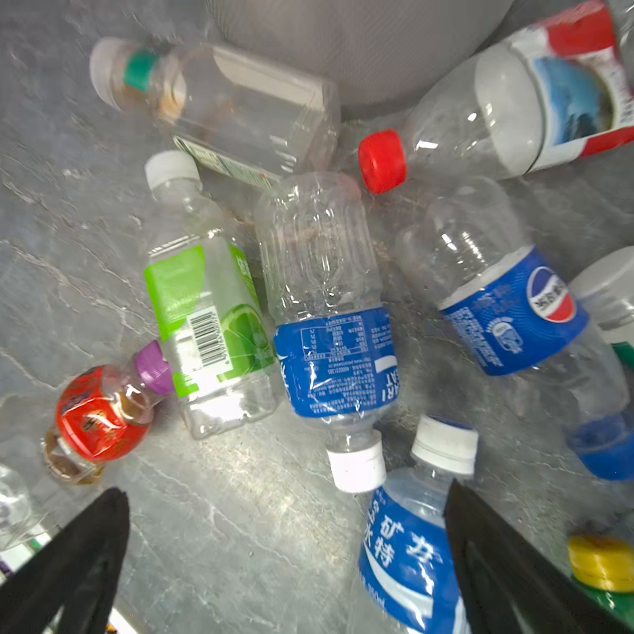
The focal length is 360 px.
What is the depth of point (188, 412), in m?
0.197
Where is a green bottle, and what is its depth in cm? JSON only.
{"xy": [603, 558], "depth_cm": 18.6}
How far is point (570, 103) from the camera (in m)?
0.184
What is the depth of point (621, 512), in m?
0.209
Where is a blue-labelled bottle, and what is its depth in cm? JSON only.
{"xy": [324, 285], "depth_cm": 19.0}
